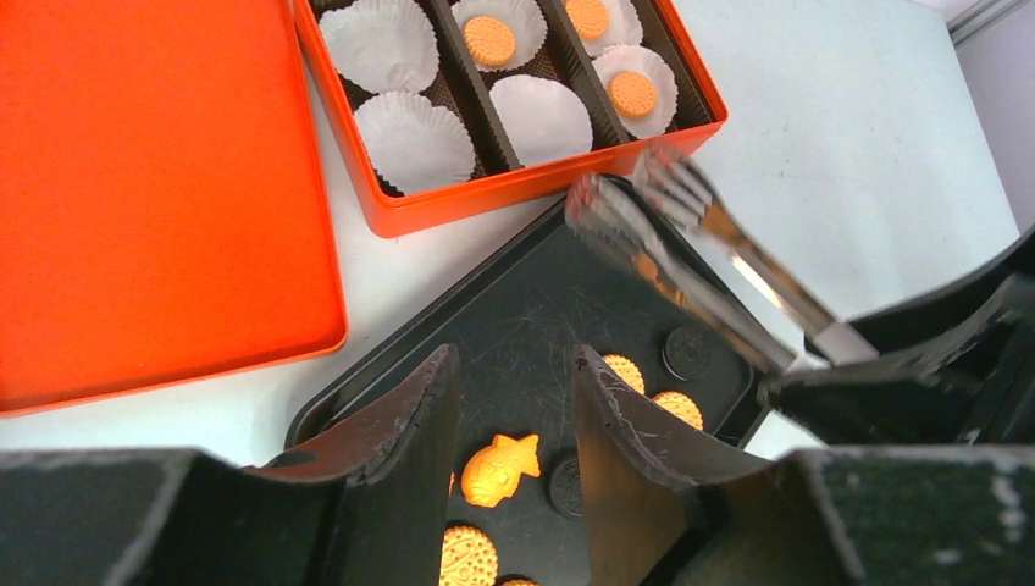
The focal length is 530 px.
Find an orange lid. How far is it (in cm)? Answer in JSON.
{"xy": [170, 283], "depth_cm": 33.2}
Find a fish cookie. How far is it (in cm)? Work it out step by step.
Position in the image: (504, 460)
Opposite edges: (465, 495), (537, 440)
Span in pixels = √((537 - 465)² + (495 - 440)²) = 91 px
True span ≈ 6.1 cm
Depth = focal length × true span / span in pixels = 530 × 6.1 / 91 = 35.5 cm
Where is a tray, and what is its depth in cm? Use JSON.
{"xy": [541, 299], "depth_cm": 41.3}
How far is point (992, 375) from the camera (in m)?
0.169
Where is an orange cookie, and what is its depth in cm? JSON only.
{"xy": [630, 88], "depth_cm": 49.0}
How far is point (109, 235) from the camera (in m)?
0.329
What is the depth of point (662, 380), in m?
0.426
